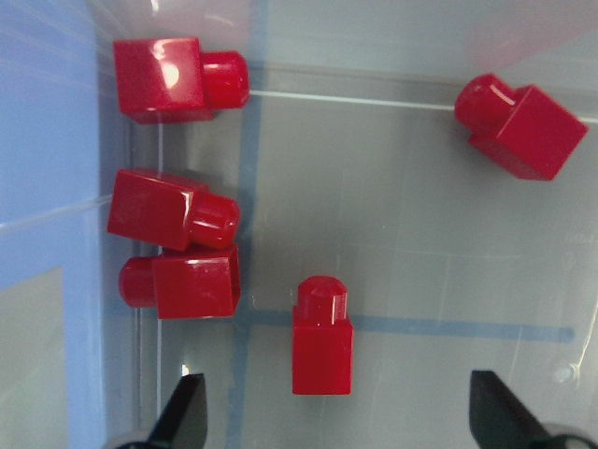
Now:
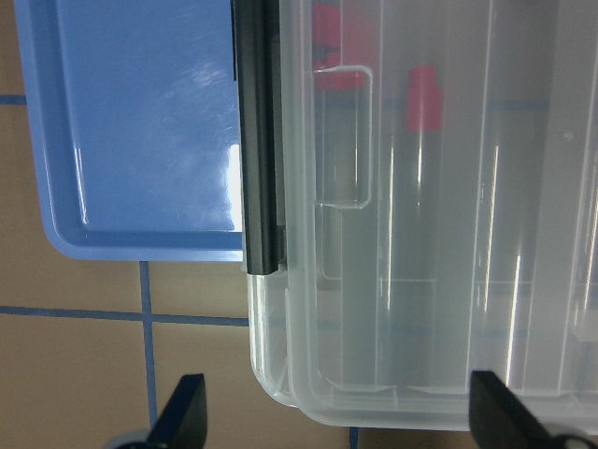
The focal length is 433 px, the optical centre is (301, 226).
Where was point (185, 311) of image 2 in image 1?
out of view
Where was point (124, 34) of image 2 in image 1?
out of view
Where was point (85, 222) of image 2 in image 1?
out of view
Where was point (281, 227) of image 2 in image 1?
out of view
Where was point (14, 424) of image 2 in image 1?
out of view
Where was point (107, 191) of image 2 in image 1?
out of view
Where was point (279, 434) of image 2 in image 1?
out of view
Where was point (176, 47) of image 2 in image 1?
out of view
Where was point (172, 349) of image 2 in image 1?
out of view
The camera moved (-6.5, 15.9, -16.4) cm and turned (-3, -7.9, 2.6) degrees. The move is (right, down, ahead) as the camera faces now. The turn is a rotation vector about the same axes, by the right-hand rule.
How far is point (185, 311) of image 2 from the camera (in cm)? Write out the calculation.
Match in image 1: out of view, so can't triangulate
Estimated depth ≈ 48.9 cm
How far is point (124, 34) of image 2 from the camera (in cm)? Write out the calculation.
Match in image 1: out of view, so can't triangulate
Estimated depth ≈ 42.5 cm
